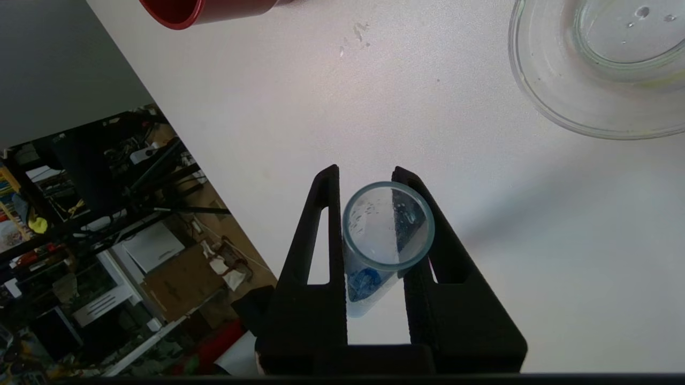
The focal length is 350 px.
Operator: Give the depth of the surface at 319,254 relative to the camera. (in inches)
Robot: 14.7 in.
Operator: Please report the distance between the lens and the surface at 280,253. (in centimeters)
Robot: 43.0 cm.
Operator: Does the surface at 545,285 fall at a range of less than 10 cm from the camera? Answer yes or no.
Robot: No.
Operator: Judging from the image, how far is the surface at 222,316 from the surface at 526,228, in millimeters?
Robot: 3209 mm.
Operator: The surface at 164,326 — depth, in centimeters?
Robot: 229.3 cm.
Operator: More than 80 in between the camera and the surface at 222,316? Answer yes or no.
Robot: Yes.
